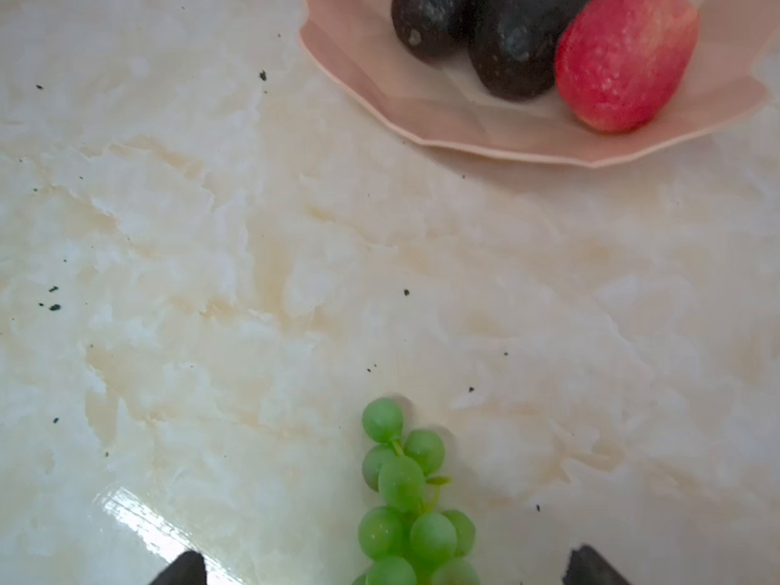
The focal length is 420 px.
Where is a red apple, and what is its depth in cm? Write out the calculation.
Position in the image: (624, 50)
Endpoints: (578, 15), (674, 92)
Size in the image = sqrt((674 - 578)**2 + (92 - 15)**2) = 123 px
Physical size ~ 5.4 cm
Depth = focal length * physical size / size in the image = 420 * 5.4 / 123 = 18.4 cm
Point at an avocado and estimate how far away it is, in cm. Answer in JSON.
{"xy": [532, 3], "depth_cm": 20.7}
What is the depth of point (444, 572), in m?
0.148
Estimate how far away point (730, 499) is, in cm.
19.1
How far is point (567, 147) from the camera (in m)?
0.208
